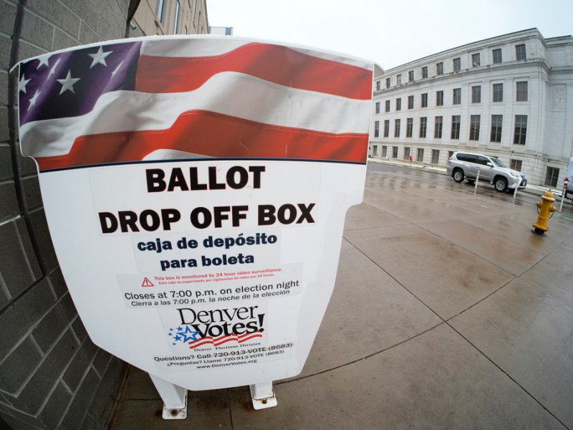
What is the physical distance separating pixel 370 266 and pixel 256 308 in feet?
9.22

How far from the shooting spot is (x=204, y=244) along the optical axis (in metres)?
1.17

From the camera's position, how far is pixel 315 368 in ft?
7.00

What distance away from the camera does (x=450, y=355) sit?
2318 millimetres

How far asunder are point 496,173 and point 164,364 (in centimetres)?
1690

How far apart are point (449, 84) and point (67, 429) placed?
141 feet

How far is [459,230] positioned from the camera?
5.66 meters

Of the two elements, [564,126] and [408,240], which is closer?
[408,240]

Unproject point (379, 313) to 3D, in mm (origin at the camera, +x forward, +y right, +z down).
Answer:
(2789, 1047, 1112)

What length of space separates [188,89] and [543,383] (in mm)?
3418

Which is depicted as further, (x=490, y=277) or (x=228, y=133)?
(x=490, y=277)

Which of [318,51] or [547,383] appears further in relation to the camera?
[547,383]

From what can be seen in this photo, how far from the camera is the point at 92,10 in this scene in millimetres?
1718

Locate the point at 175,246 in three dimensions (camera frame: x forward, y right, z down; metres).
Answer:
(1.15, -0.52, 0.14)

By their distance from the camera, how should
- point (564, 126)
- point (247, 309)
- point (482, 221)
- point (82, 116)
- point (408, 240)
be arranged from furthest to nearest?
point (564, 126), point (482, 221), point (408, 240), point (247, 309), point (82, 116)

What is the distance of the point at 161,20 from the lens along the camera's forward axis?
8742mm

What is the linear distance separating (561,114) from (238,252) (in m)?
40.5

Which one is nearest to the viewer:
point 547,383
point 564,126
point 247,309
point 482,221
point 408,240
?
point 247,309

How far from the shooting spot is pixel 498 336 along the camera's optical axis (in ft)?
8.45

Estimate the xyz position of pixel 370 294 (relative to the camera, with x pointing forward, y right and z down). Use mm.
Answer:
(3105, 1058, 995)

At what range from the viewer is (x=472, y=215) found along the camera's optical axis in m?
7.12

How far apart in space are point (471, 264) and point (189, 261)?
15.2ft

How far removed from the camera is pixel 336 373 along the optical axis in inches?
82.4
